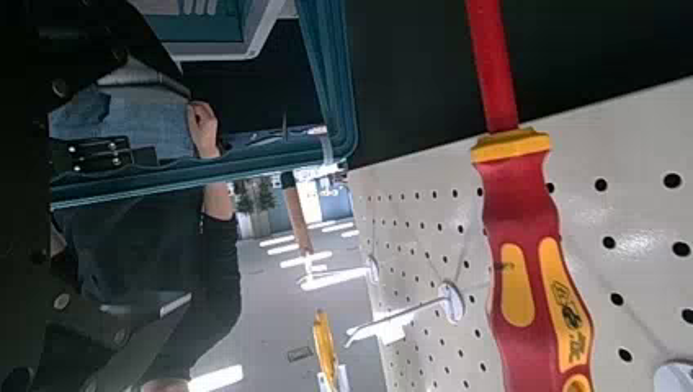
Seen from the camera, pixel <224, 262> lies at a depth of 42.6 in.
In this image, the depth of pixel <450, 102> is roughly 11.4 in.
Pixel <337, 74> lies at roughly 6.7 in from the camera.
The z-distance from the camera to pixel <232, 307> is 44.8 in.
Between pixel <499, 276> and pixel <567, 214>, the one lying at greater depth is pixel <567, 214>.
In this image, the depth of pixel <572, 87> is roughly 7.6 in.
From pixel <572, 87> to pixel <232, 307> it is 45.0 in.
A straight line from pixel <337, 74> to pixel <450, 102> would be 5.9 in long.
